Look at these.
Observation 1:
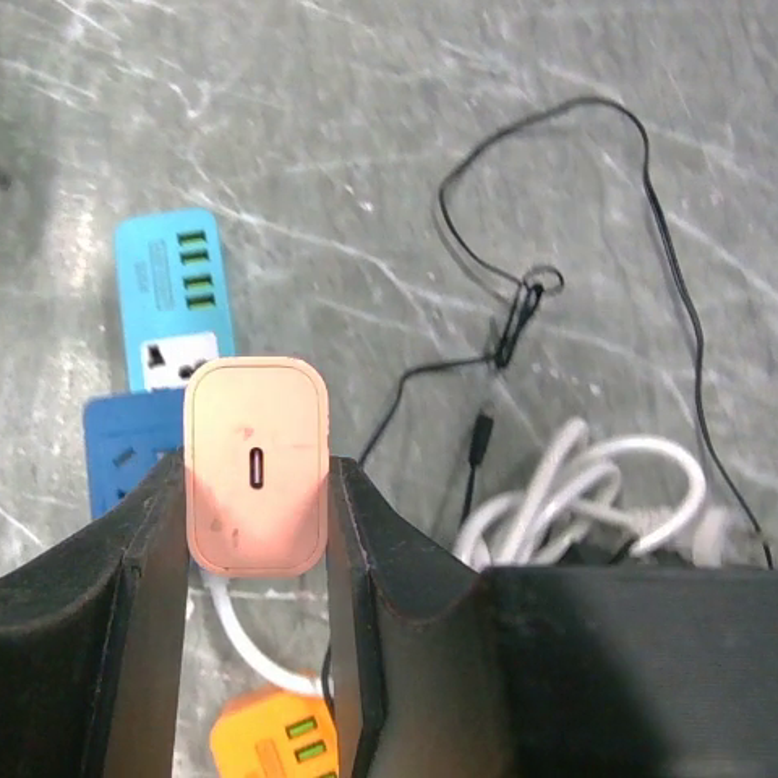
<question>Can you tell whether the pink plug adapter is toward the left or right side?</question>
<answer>Left.</answer>
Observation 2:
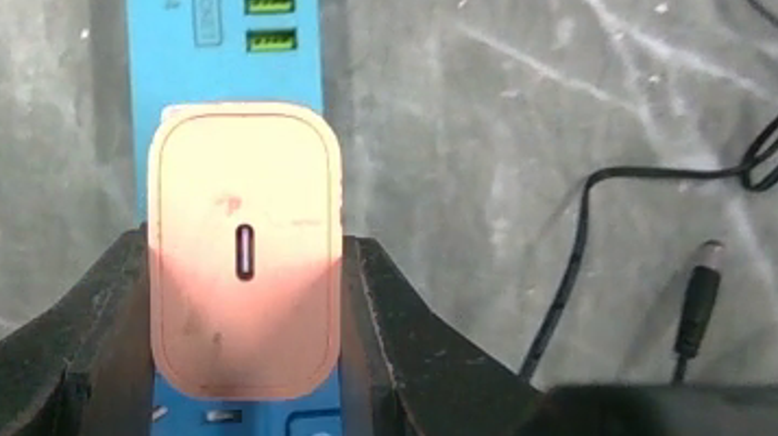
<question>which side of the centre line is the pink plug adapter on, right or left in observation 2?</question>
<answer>Left.</answer>
